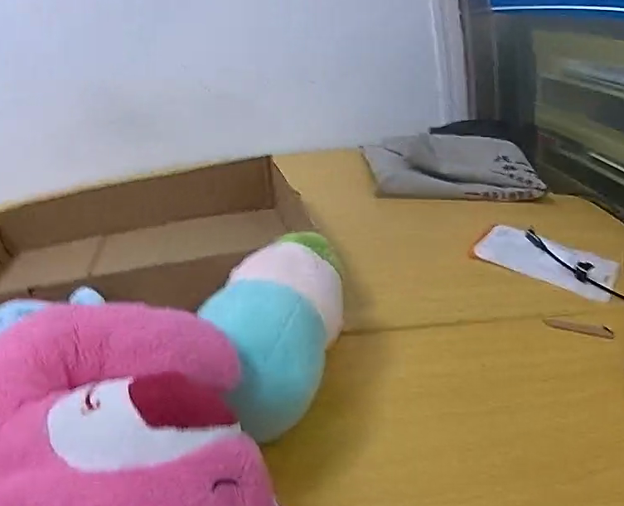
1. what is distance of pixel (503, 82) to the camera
About 112.5 cm
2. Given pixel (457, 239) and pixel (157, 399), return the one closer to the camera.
Pixel (157, 399)
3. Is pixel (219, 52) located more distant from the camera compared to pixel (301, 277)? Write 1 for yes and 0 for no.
1
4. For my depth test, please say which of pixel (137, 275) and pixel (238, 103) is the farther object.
Pixel (238, 103)
